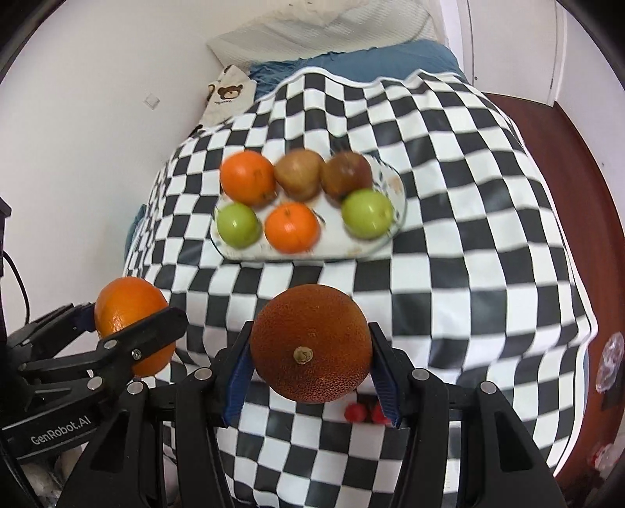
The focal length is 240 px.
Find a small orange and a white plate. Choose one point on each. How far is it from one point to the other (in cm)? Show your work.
Small orange: at (291, 228), depth ≈ 26.0 cm
White plate: at (335, 244), depth ≈ 28.0 cm
Gap in the image plane ≈ 5.1 cm
Depth gap = 28.0 - 26.0 = 2.0 cm
Total distance = √(gap in the image plane² + depth gap²) = √(5.1² + 2.0²) = 5.5 cm
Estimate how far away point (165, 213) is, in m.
0.364
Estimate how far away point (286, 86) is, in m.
0.347
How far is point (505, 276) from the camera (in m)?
0.173
